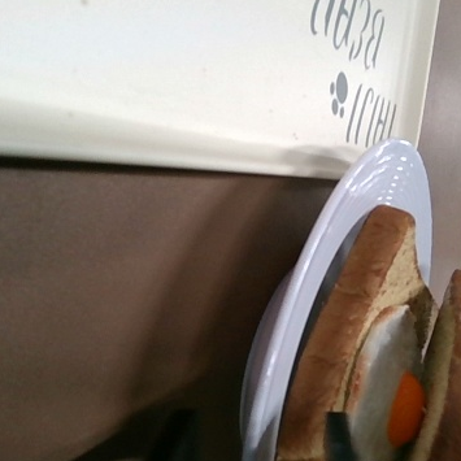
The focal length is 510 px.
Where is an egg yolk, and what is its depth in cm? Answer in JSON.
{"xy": [408, 405], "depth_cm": 22.1}
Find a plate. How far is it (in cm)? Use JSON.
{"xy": [387, 175], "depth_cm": 21.0}
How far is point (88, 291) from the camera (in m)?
0.119
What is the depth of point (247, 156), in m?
0.165
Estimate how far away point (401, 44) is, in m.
0.292
